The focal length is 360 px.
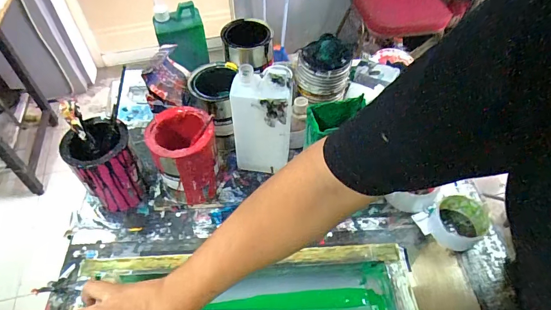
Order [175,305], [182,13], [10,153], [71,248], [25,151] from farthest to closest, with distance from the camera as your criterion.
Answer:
[25,151] > [10,153] > [182,13] > [71,248] > [175,305]

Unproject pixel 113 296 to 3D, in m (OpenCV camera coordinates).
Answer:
(-0.192, 0.167, 0.417)

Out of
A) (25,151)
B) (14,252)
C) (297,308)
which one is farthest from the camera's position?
(25,151)

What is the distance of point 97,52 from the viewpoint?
2072mm

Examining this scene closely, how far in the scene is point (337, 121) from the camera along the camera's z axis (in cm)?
51.7

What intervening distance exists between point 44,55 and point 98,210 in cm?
152.6

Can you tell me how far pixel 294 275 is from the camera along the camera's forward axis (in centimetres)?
56.9

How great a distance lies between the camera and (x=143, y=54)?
223.6cm

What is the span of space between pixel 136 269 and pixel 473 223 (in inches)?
22.70

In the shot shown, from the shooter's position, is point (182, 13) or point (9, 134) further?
point (9, 134)

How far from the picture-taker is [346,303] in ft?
1.835

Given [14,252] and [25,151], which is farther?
[25,151]

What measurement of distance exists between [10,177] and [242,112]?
154.7 cm

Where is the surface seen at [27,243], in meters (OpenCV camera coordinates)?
(-1.166, 0.417, 1.636)

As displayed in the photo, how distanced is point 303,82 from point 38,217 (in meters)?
1.560

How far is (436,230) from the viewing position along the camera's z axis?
0.615m

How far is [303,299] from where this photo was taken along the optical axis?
0.558 metres

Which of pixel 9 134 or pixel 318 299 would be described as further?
pixel 9 134

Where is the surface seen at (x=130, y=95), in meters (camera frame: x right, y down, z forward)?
(-0.357, -0.146, 0.862)

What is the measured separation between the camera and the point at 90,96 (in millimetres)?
1989

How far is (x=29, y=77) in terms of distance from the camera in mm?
1723

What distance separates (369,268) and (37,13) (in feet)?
6.147
